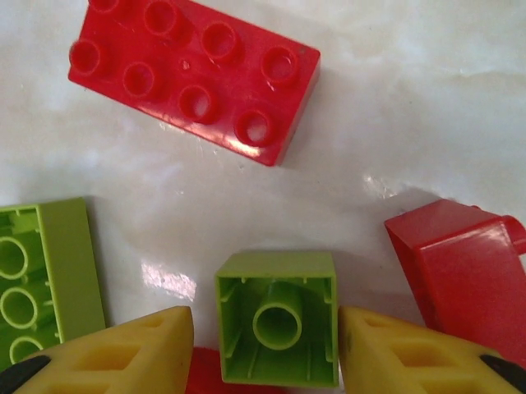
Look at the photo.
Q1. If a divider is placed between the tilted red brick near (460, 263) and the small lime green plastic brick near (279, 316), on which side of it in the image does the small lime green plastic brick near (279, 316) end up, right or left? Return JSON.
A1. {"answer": "left"}

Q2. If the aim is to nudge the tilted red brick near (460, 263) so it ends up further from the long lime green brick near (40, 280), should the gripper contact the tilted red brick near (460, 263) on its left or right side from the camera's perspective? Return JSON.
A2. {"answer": "left"}

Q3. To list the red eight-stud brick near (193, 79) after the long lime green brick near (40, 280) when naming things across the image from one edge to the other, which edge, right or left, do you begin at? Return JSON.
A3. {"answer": "left"}

